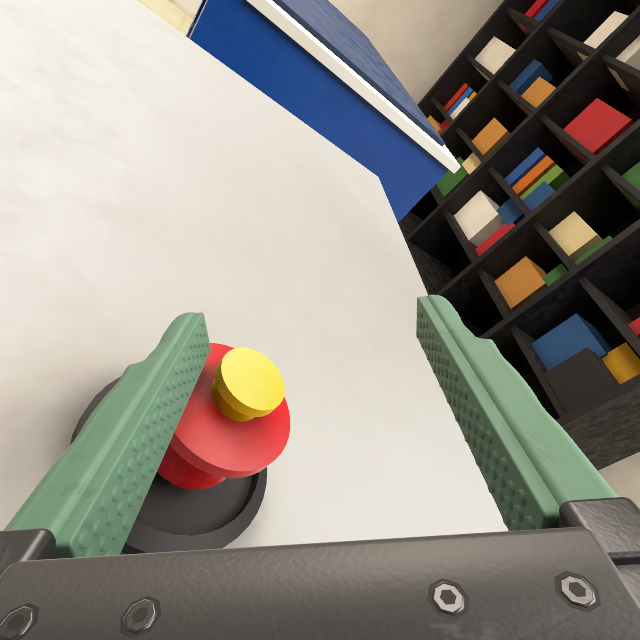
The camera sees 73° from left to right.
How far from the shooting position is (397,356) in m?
0.41

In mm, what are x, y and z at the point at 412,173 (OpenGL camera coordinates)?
(307, 487, -1437)

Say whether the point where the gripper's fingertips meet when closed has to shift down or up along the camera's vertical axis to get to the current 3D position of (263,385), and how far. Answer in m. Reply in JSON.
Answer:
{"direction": "down", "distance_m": 0.023}

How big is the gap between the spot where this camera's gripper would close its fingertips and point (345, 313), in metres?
0.23

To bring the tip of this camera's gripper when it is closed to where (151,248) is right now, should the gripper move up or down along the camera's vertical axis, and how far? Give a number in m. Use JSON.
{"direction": "up", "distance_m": 0.049}

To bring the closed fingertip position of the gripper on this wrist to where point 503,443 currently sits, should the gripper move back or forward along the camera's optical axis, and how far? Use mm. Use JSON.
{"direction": "back", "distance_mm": 79}

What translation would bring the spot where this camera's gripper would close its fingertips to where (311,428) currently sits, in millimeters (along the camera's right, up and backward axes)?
(-2, -68, -108)

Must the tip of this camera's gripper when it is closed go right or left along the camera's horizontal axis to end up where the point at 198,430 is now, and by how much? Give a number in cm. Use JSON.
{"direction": "left", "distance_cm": 4.0}

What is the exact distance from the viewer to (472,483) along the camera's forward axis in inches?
13.89

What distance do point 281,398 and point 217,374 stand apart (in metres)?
0.03

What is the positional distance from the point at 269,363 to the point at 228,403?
0.03 meters

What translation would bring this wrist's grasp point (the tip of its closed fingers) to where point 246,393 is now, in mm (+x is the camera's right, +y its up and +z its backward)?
(-23, -25, 12)

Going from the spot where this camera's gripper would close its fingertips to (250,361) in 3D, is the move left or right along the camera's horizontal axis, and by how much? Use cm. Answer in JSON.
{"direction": "left", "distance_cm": 2.3}

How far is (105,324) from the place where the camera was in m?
0.23

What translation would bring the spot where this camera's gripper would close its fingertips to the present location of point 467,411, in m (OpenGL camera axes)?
(0.040, -0.022, 0.059)

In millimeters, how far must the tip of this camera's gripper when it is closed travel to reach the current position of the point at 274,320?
159

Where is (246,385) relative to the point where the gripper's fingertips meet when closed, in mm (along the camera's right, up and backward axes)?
(-24, -22, 10)

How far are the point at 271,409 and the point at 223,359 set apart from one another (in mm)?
26

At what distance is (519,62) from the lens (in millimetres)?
3565

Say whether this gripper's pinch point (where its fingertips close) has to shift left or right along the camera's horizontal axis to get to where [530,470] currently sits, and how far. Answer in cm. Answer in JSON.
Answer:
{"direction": "right", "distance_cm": 4.3}
